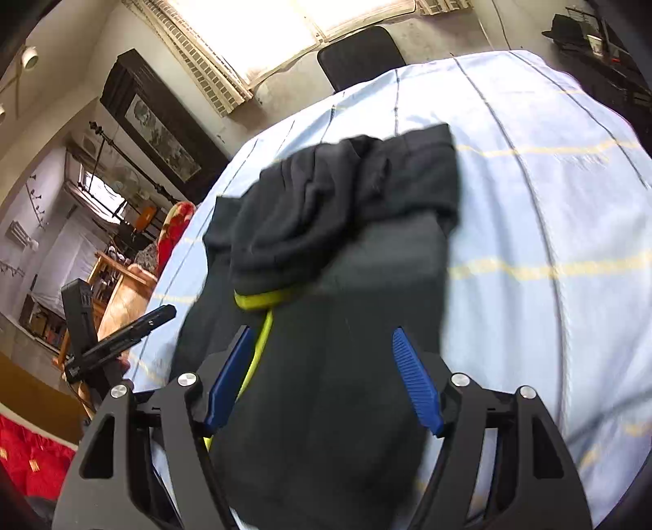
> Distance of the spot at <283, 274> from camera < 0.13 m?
no
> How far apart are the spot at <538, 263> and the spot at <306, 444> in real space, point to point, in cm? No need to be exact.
approx. 22 cm
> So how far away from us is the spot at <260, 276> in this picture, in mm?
approx. 245 mm
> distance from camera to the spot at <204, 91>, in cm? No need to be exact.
approx. 112 cm
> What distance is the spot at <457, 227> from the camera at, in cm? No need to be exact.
approx. 19 cm
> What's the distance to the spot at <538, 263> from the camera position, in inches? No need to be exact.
approx. 5 in
